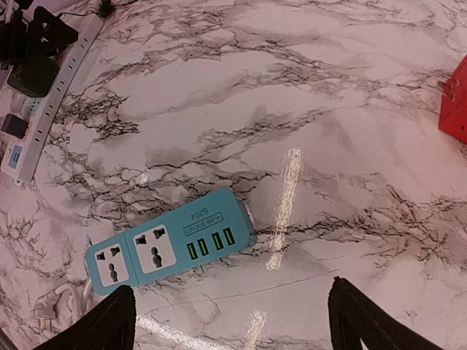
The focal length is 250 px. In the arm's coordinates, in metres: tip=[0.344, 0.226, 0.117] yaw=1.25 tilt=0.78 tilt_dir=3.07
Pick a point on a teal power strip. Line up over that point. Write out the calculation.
Teal power strip: pixel (208, 230)
Spot straight below the gripper: (261, 273)
Gap right in the picture ≈ -0.036 m
Gap up in the picture ≈ 0.036 m
Picture right, in the arm's axes = (cos(yaw), sin(yaw)) = (cos(1.25), sin(1.25)) = (0.315, 0.949)
Picture up, in the arm's axes = (-sin(yaw), cos(yaw)) = (-0.949, 0.315)
Move = gap right × picture right + gap up × picture up = -0.036 × (0.315, 0.949) + 0.036 × (-0.949, 0.315) = (-0.046, -0.023) m
Target = tip + move = (0.344, 0.226) + (-0.046, -0.023) = (0.298, 0.203) m
Length of the move = √((-0.046)² + (-0.023)²) = 0.051 m
Lined up already (within 0.02 m)? 0.051 ≥ 0.02, so no
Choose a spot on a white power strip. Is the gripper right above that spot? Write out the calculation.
White power strip: pixel (20, 160)
Spot straight below the gripper: (261, 273)
Gap right in the picture ≈ -0.342 m
Gap up in the picture ≈ 0.129 m
Picture right, in the arm's axes = (cos(yaw), sin(yaw)) = (cos(1.25), sin(1.25)) = (0.315, 0.949)
Picture up, in the arm's axes = (-sin(yaw), cos(yaw)) = (-0.949, 0.315)
Move = gap right × picture right + gap up × picture up = -0.342 × (0.315, 0.949) + 0.129 × (-0.949, 0.315) = (-0.230, -0.284) m
Target = tip + move = (0.344, 0.226) + (-0.230, -0.284) = (0.114, -0.058) m
Length of the move = √((-0.230)² + (-0.284)²) = 0.365 m
Lined up (within 0.02 m)? 0.365 ≥ 0.02, so no
